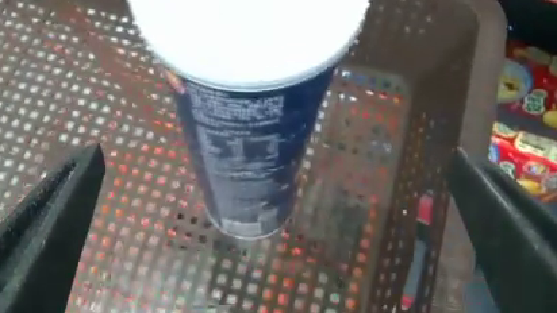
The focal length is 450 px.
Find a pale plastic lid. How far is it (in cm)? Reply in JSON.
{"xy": [248, 4], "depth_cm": 13.0}
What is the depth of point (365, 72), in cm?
35.3
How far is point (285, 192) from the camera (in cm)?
23.9
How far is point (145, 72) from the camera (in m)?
0.363
